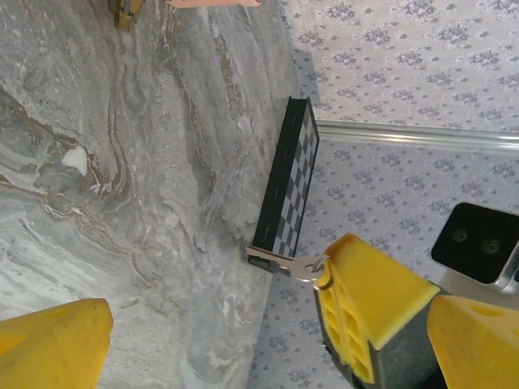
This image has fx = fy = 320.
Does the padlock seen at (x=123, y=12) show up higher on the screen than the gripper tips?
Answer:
Yes.
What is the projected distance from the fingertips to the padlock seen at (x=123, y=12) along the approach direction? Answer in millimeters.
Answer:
About 186 mm along the axis.
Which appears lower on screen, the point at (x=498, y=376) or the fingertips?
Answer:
The point at (x=498, y=376) is lower in the frame.
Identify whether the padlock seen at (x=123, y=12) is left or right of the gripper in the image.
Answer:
Left for the padlock seen at (x=123, y=12).
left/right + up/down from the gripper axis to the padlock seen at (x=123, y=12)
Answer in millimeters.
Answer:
Shift 102 mm to the left and 92 mm up.
